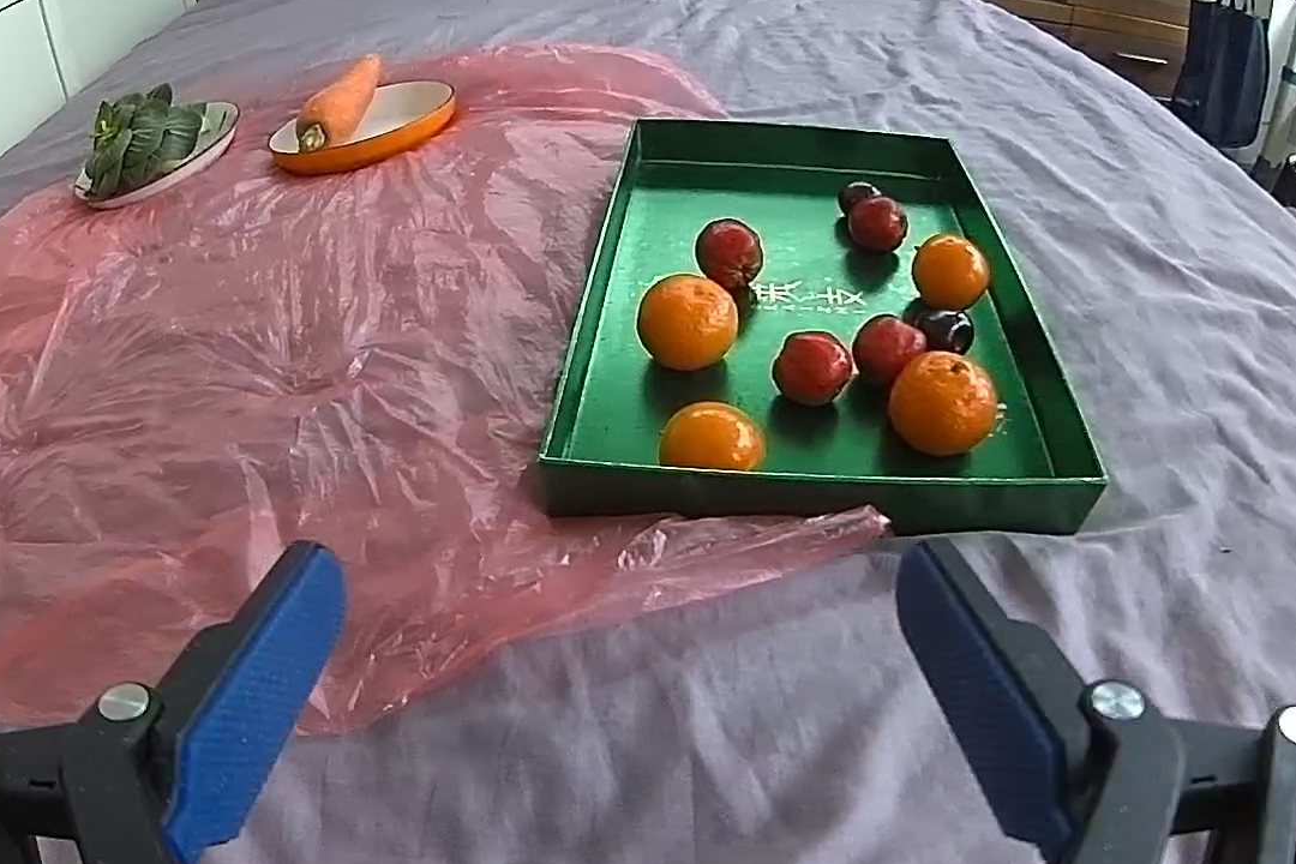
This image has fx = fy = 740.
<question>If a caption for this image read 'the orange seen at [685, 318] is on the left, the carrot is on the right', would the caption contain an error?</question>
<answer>yes</answer>
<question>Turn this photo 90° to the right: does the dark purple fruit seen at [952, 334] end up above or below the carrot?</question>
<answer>below</answer>
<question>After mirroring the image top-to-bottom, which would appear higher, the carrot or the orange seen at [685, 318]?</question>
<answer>the orange</answer>
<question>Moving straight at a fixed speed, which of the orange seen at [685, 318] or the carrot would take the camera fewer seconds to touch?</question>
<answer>the orange</answer>
